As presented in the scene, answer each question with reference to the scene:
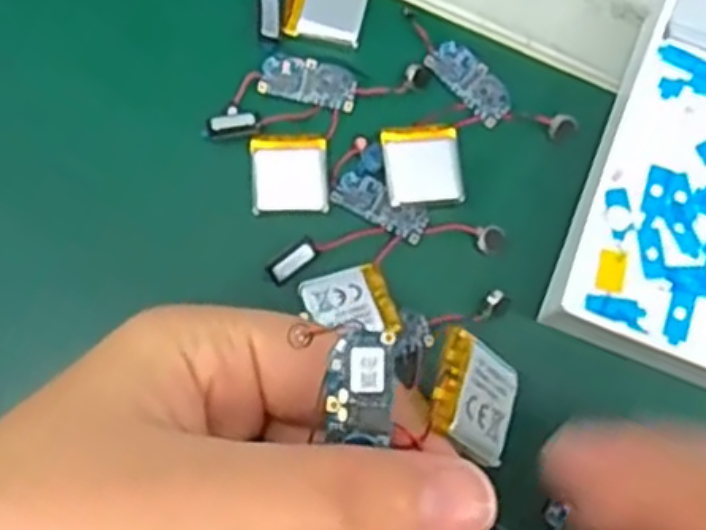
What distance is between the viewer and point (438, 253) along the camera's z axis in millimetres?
267

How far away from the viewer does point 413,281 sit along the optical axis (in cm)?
26.4

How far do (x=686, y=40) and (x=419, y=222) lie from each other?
0.096 metres

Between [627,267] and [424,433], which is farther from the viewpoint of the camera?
[627,267]

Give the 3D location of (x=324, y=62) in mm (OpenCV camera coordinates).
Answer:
(-8, -59, 278)

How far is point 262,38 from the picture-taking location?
0.275m

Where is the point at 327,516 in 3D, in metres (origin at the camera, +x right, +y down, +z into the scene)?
(-0.004, 0.042, 0.159)

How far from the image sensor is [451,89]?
0.920 feet

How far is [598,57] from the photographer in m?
0.287

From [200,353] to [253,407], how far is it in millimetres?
16

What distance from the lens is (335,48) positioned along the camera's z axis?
0.915 feet

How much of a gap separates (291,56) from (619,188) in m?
0.101

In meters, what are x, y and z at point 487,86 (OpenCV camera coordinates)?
(0.039, -0.052, 0.281)

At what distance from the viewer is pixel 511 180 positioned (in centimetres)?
27.4

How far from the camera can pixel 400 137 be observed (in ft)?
0.886

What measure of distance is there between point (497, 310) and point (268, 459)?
114 mm

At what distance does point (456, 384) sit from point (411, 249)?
0.086m

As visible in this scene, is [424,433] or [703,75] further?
[703,75]

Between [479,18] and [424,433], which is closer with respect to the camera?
[424,433]

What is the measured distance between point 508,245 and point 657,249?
42 millimetres

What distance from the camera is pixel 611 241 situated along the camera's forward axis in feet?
0.889
